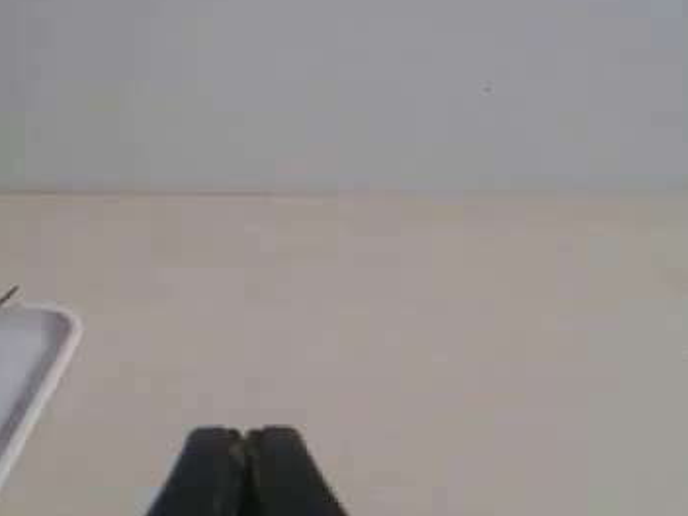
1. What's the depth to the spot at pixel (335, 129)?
The distance between the camera and the spot at pixel (335, 129) comes out to 67.2 cm.
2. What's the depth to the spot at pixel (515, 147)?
The distance between the camera and the spot at pixel (515, 147) comes out to 67.7 cm.
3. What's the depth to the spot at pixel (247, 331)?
The distance between the camera and the spot at pixel (247, 331) comes out to 53.8 cm.
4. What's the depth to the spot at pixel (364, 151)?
The distance between the camera and the spot at pixel (364, 151) comes out to 68.0 cm.
